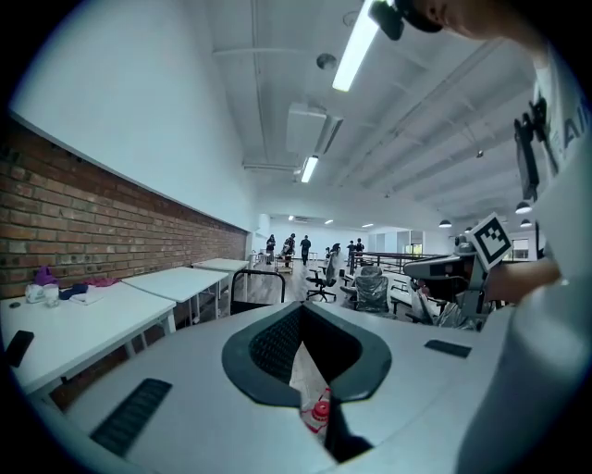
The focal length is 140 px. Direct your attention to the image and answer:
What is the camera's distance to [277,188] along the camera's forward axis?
4.493 meters

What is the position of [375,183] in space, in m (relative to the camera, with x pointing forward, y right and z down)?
(4.168, 2.562, -1.722)

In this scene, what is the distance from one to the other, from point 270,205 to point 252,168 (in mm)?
1632

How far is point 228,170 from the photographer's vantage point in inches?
83.06

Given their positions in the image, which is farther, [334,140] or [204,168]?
[334,140]

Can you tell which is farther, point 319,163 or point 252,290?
point 319,163

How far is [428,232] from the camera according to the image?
466.2cm

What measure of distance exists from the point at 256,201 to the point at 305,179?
6.174 ft

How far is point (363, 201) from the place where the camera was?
4.625 m

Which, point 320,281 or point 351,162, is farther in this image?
point 351,162

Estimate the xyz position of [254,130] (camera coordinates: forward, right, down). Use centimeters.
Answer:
(213.6, -78.7, -192.0)

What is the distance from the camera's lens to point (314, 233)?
5120 mm

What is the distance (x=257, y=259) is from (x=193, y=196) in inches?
139.63

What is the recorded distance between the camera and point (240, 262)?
216.4 cm

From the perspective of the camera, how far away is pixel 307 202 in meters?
4.552

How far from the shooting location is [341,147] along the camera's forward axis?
9.481ft

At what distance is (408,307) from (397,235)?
3747mm

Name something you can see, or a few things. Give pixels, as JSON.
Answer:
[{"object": "jug", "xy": [314, 400]}]
